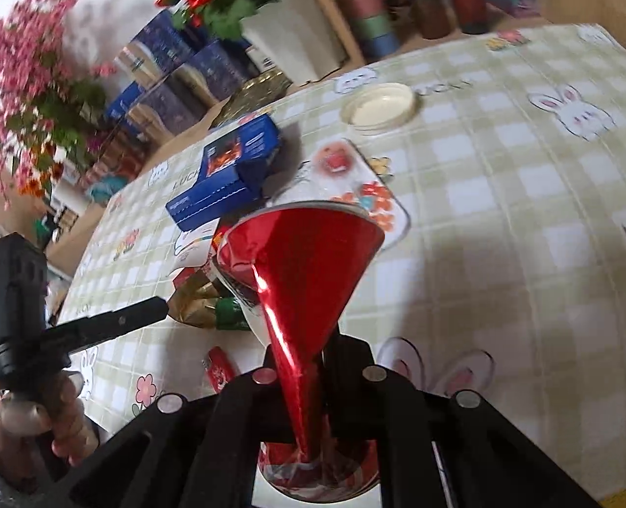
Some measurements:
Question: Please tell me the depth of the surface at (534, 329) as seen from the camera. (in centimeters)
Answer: Close to 14.4 centimeters.

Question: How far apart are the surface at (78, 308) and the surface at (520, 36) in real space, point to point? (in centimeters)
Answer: Close to 94.7 centimeters.

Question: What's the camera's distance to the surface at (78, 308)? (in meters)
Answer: I'd say 0.487 meters.

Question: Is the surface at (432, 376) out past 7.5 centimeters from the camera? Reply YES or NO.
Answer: YES

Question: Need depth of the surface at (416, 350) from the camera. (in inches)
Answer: Its depth is about 7.0 inches.

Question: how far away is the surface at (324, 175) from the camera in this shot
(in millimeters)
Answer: 295 millimeters, roughly.

